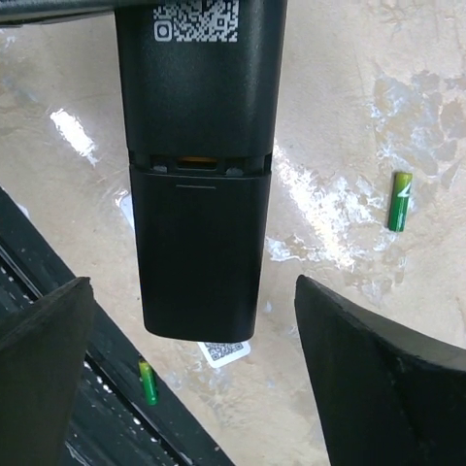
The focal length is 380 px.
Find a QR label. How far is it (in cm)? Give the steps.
Location: (199, 19)
Endpoints: (154, 21), (238, 21)
Apparent span = 238 - 154 = 84 px
Physical span ≈ 1.8 cm
Distance from the camera = focal length * physical span / apparent span = 380 * 1.8 / 84 = 8.1 cm
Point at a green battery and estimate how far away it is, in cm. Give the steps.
Location: (401, 188)
Endpoints: (395, 231), (404, 171)
Apparent span = sqrt((404 - 395)^2 + (231 - 171)^2) = 61 px
Physical span ≈ 4.3 cm
Distance from the camera = focal length * physical span / apparent span = 380 * 4.3 / 61 = 26.8 cm
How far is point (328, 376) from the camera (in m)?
0.110
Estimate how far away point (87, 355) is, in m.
0.315
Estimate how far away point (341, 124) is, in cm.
27.1
